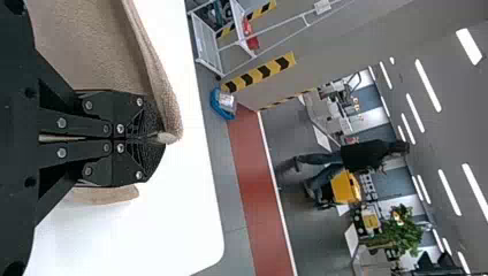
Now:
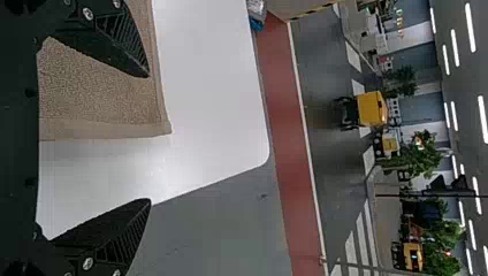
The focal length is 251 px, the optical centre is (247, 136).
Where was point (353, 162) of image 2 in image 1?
[336, 243]
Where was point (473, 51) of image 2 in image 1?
[422, 131]
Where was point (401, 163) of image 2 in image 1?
[385, 241]
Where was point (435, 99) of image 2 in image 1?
[403, 173]
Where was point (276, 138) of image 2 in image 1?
[251, 223]
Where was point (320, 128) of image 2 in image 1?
[297, 208]
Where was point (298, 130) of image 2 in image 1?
[274, 213]
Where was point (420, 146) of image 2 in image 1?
[399, 221]
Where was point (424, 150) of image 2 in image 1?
[404, 225]
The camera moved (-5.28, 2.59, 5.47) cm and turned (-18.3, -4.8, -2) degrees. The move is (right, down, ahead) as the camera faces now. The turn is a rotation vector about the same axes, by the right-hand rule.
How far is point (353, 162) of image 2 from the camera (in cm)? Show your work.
In image 1: (336, 243)
Lens distortion: small
Corrected for the turn = (336, 243) rotated by (18.3, 4.8, 2) degrees = (350, 162)
Parallax in x = 350 − 353 = -3 px, too small to triangulate
Estimated depth ≈ 505.0 cm
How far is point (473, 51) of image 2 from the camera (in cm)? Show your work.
In image 1: (422, 131)
Lens distortion: small
Corrected for the turn = (422, 131) rotated by (18.3, 4.8, 2) degrees = (469, 52)
Parallax in x = 469 − 473 = -4 px, too small to triangulate
Estimated depth ≈ 635.1 cm
